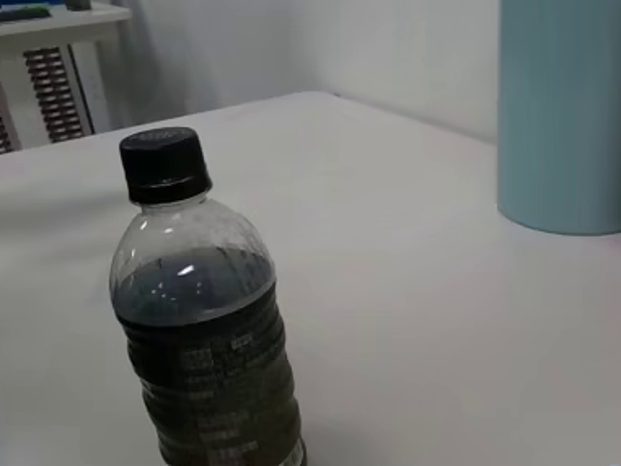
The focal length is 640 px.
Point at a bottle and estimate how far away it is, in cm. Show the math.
Pixel: (196, 305)
Edges: (127, 340), (279, 314)
Size in the image = √((279 − 127)² + (340 − 314)²) = 154 px
Actual size ≈ 6.4 cm
Distance from the camera = focal length × actual size / size in the image = 640 × 6.4 / 154 = 26.6 cm
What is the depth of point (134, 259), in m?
0.248
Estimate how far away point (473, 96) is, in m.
0.817
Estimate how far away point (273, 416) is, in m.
0.289
